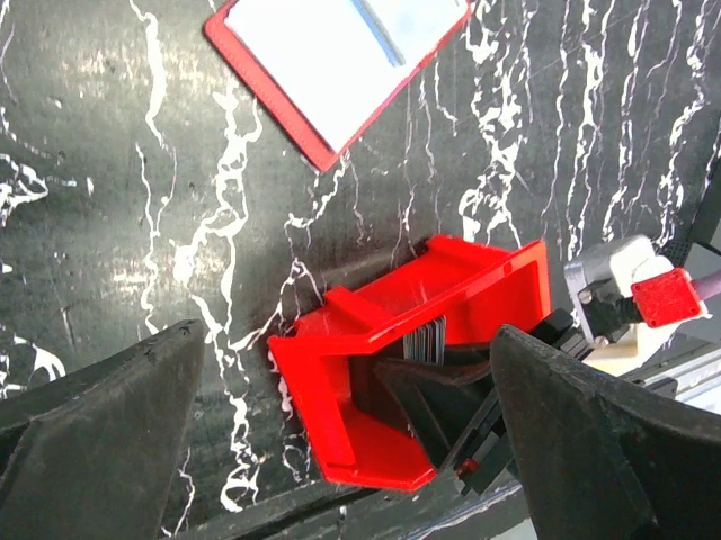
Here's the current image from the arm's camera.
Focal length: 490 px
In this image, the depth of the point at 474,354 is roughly 297 millimeters.
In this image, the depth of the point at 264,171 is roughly 291 millimeters.
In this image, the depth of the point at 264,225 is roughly 299 millimeters.
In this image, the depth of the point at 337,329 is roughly 299 millimeters.
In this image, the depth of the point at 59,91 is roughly 229 millimeters.
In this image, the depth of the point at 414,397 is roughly 292 millimeters.
